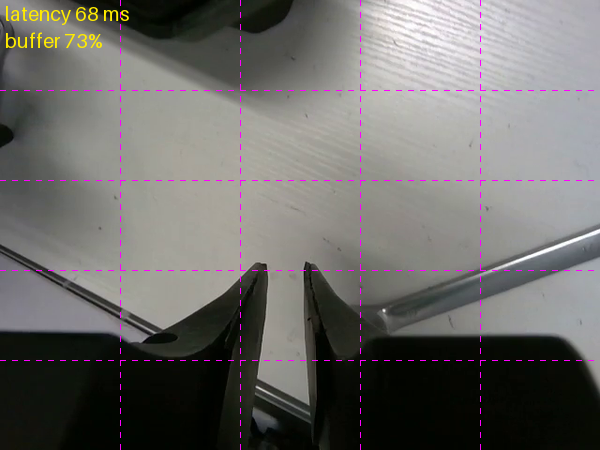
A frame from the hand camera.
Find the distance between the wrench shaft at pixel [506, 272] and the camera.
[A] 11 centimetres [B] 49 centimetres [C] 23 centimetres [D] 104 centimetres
C

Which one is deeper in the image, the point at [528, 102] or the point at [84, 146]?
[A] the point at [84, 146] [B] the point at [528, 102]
A

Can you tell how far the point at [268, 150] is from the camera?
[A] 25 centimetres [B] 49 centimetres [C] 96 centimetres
A

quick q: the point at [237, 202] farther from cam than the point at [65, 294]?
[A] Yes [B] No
B

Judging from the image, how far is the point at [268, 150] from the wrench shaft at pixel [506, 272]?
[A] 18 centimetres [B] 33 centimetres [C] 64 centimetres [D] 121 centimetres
A

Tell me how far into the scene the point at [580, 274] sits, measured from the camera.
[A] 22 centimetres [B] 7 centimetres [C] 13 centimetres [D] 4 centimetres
A

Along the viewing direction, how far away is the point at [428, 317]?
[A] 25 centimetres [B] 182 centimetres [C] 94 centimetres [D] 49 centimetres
A

